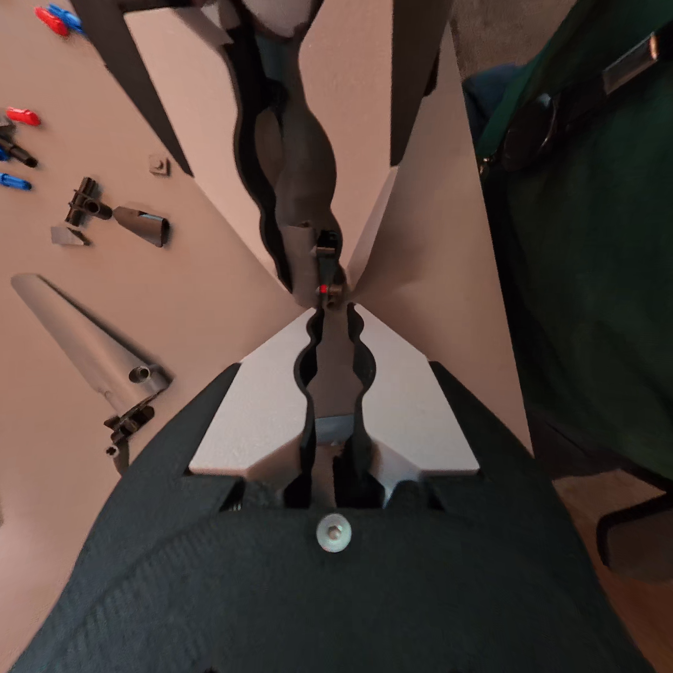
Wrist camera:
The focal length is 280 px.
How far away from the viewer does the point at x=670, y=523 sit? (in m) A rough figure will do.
Somewhere near 0.29m.
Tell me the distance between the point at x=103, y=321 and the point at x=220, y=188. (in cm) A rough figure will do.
That's roughly 10cm.
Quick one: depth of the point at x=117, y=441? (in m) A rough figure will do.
Somewhere near 0.15m.
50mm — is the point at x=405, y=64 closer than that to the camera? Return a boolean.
False
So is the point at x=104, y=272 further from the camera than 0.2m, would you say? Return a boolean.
False
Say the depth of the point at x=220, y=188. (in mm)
I'd say 105mm.
